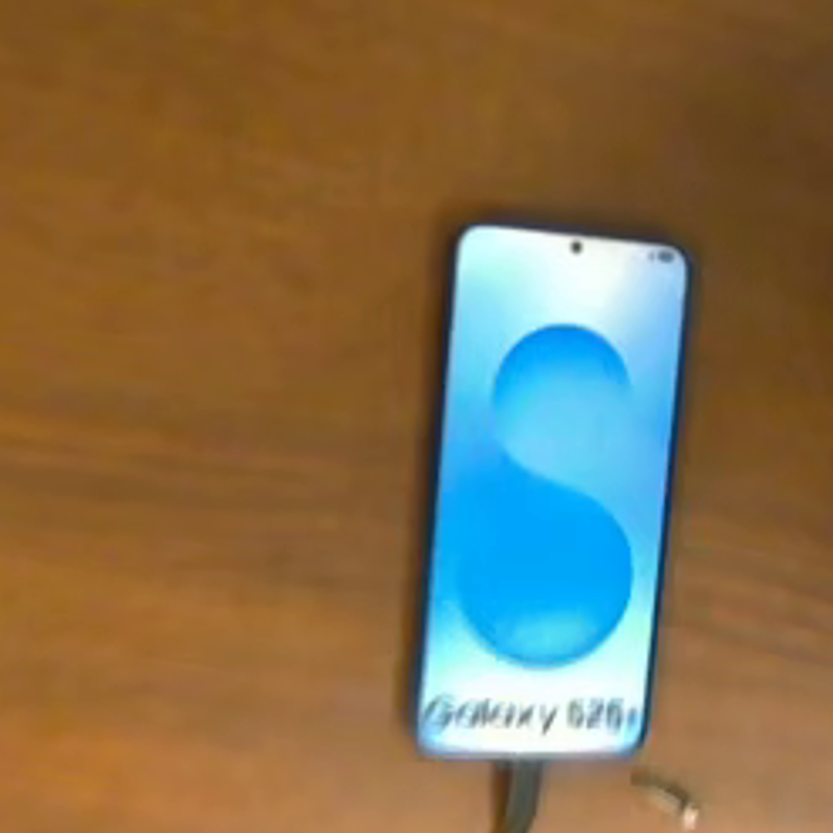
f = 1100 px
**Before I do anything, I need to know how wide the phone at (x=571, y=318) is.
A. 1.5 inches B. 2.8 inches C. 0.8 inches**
B.

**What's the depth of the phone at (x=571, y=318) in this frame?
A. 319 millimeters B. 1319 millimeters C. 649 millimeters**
A.

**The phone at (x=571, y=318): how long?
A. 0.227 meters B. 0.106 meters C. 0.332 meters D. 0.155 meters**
D.

